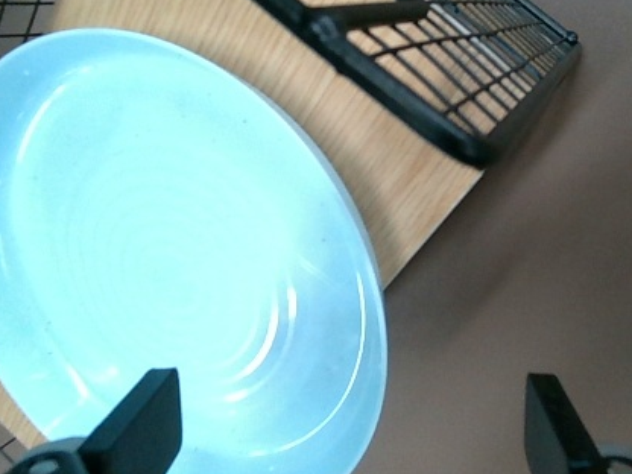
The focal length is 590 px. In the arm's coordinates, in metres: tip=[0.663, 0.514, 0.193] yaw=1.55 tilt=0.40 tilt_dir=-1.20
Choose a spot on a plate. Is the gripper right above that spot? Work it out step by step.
Plate: at (145, 219)
Spot straight below the gripper: (382, 352)
Offset right in the image ≈ -0.097 m
Offset up in the image ≈ 0.028 m
Image right, in the arm's axes = (cos(yaw), sin(yaw)) = (cos(1.55), sin(1.55)) = (0.021, 1.000)
Image up, in the arm's axes = (-sin(yaw), cos(yaw)) = (-1.000, 0.021)
Move = offset right × image right + offset up × image up = -0.097 × (0.021, 1.000) + 0.028 × (-1.000, 0.021) = (-0.030, -0.096) m
New position = tip + move = (0.663, 0.514) + (-0.030, -0.096) = (0.633, 0.418) m
Length of the move = √((-0.030)² + (-0.096)²) = 0.101 m
Lined up (within 0.02 m)? 0.101 ≥ 0.02, so no
